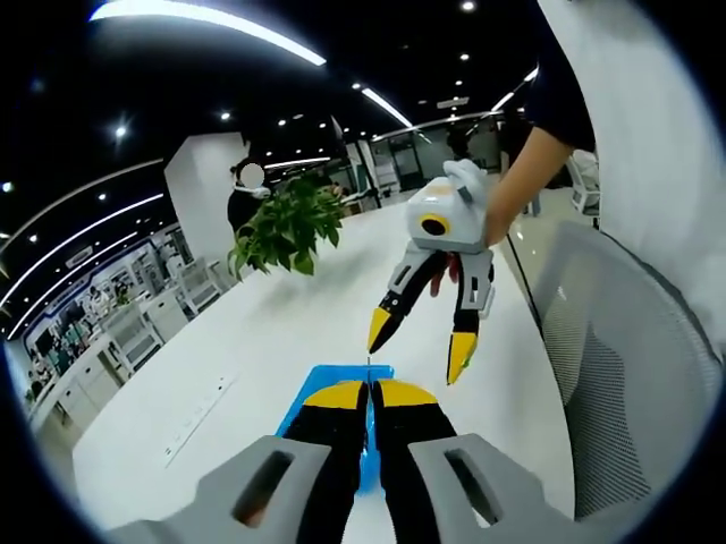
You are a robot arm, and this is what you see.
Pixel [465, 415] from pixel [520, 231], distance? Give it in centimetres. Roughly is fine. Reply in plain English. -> Roughly 289 cm.
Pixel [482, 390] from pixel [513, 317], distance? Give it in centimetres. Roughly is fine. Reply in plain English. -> Roughly 16 cm.
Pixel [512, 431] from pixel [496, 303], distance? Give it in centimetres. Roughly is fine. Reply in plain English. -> Roughly 26 cm.
